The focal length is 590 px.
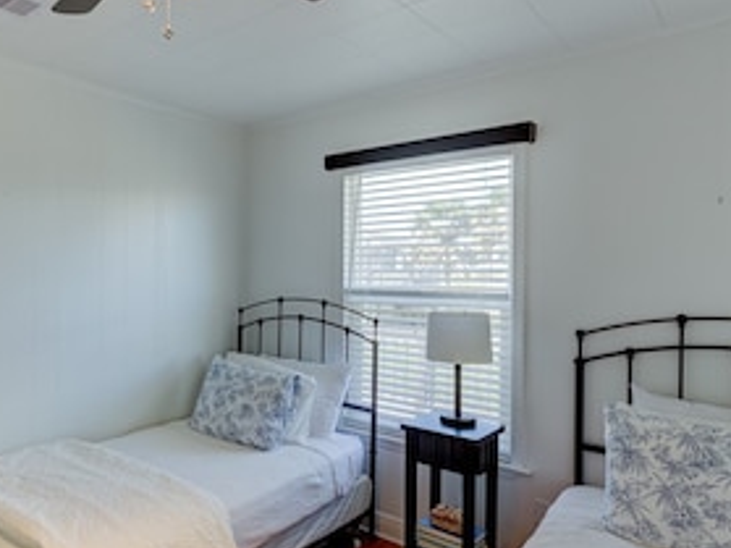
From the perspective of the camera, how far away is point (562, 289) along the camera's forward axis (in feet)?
10.1

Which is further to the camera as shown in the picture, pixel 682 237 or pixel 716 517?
pixel 682 237

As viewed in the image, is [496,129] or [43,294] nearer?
[43,294]

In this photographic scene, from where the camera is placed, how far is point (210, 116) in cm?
369

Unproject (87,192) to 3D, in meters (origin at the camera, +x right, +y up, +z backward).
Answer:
(-1.50, 0.44, -2.90)

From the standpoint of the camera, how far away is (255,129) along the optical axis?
399cm

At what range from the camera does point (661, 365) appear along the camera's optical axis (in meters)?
2.90

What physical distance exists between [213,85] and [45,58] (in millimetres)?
888

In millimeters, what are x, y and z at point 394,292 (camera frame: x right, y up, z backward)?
(89, -102, -3482)

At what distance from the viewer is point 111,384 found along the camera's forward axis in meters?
3.05

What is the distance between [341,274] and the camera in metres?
3.63

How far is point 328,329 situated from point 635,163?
1.74 m

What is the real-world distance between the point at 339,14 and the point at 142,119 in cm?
146

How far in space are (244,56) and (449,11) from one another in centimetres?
91

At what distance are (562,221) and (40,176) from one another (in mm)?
2506

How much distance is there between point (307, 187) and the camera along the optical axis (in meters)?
3.76

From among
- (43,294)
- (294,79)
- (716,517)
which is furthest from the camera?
(294,79)

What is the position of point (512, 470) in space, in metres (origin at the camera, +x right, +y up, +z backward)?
(0.63, -0.95, -3.14)

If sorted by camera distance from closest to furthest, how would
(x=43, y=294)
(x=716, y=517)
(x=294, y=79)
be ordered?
(x=716, y=517) → (x=43, y=294) → (x=294, y=79)

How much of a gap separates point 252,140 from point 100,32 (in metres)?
1.71

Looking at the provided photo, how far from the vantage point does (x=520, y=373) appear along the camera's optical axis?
3.15 metres

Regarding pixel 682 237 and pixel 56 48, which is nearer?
pixel 56 48

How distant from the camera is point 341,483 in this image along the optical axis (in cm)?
310
